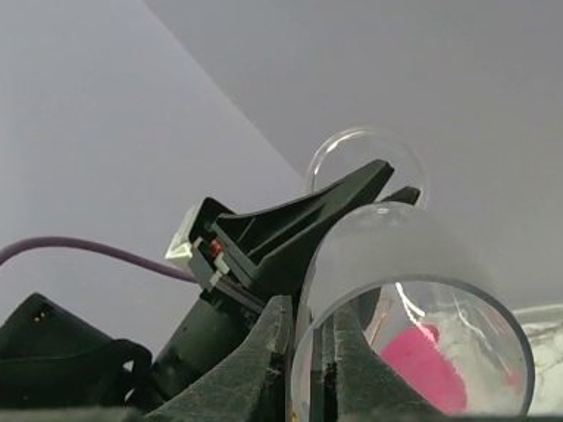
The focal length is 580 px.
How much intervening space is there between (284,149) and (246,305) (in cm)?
79.8

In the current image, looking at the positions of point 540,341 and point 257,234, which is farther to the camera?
point 540,341

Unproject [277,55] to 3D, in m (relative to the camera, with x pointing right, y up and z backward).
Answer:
(-0.005, 0.238, -0.904)

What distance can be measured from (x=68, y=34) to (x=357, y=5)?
1.488ft

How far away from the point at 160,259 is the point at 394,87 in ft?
1.42

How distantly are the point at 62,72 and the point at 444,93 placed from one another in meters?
0.56

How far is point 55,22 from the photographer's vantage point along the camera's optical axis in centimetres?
91.7

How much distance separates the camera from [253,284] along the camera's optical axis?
0.27 meters

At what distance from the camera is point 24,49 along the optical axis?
885 millimetres

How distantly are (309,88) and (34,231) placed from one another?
0.45 m

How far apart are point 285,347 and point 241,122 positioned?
0.95 metres

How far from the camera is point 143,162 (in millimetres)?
928

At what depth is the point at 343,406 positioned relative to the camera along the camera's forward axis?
7.8 cm

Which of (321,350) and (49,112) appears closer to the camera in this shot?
(321,350)

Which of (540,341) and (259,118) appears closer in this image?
(540,341)

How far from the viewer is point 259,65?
945 millimetres

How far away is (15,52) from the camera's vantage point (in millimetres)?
878

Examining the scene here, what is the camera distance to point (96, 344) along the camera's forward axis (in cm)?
30.0

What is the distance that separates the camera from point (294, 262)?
27.6 centimetres

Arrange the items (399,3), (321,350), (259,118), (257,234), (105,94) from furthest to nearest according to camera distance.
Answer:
(259,118) > (105,94) > (399,3) > (257,234) > (321,350)

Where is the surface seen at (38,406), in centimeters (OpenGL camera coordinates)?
(-11.6, -9.4, -28.4)

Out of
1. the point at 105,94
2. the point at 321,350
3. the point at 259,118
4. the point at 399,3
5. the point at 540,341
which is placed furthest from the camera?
the point at 259,118

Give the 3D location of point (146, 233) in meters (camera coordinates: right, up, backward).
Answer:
(-0.203, -0.034, -0.902)
